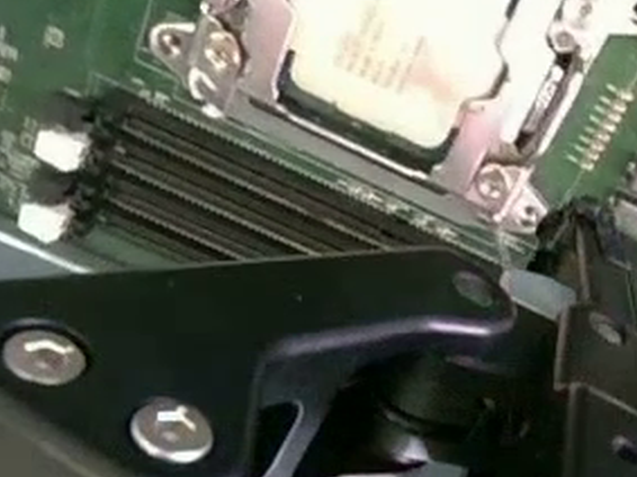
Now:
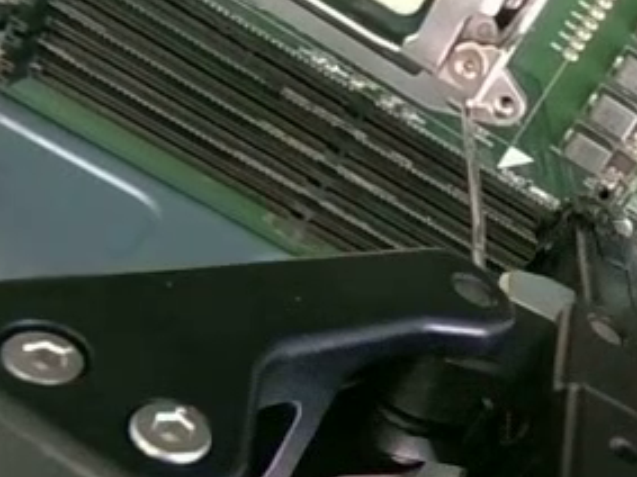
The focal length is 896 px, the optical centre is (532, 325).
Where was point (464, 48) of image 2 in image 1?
[488, 170]
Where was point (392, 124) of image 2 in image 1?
[427, 241]
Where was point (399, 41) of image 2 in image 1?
[428, 170]
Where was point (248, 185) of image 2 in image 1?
hidden
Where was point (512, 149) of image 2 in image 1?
hidden
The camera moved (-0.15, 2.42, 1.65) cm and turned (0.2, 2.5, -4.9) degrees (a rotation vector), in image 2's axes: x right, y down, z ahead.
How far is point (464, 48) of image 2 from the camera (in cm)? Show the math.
Match in image 1: (488, 170)
Lens distortion: small
With the camera's turn undone = (488, 170) rotated by (-0.2, -2.5, 4.9) degrees = (462, 168)
Parallax in y = 168 - 48 = 120 px
Pixels from centre = 168 - 325 = -157 px
Depth = (focal length * move down - pixels from centre * move ahead) / parallax = (896 * 2.42 - (-157) * 1.65) / 120 = (2168.32 - (-259.05)) / 120 = 2427.37 / 120 = 20.2 cm
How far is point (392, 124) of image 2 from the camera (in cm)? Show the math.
Match in image 1: (427, 241)
Lens distortion: small
With the camera's turn undone = (427, 241) rotated by (-0.2, -2.5, 4.9) degrees = (395, 233)
Parallax in y = 233 - 124 = 109 px
Pixels from centre = 233 - 325 = -92 px
Depth = (focal length * move down - pixels from centre * move ahead) / parallax = (896 * 2.42 - (-92) * 1.65) / 109 = (2168.32 - (-151.8)) / 109 = 2320.12 / 109 = 21.3 cm
